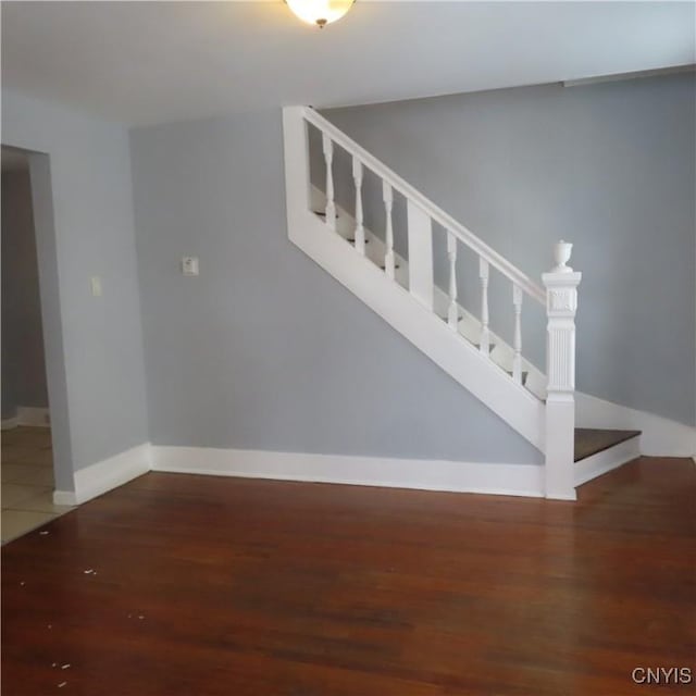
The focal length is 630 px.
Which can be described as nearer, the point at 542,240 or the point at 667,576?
the point at 667,576

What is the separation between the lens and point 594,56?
112 inches

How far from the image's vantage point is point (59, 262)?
11.1ft

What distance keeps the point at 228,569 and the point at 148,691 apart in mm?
775

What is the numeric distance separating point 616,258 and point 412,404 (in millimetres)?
1646

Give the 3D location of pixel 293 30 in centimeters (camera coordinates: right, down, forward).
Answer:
(-21, -122, 243)

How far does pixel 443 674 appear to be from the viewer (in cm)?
193

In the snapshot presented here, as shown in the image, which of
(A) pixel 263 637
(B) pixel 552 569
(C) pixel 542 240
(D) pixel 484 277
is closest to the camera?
(A) pixel 263 637

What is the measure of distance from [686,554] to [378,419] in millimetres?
1634

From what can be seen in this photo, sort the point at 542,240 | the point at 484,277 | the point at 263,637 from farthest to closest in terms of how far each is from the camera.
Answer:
the point at 542,240 → the point at 484,277 → the point at 263,637

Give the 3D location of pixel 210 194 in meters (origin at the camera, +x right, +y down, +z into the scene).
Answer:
(-0.82, -0.92, 3.79)

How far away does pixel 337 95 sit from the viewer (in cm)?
337

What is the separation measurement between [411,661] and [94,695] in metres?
0.97

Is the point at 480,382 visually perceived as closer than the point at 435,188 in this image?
Yes

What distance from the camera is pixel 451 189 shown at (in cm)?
422

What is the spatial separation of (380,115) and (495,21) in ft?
6.38

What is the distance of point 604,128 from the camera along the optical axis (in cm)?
392

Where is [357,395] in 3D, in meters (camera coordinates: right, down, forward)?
(0.05, 0.27, 3.64)

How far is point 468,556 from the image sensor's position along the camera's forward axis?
271 cm

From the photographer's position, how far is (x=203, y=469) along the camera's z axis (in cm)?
398

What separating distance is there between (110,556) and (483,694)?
178cm

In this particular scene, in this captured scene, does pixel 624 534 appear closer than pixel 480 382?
Yes

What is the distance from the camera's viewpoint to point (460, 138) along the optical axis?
4164 millimetres
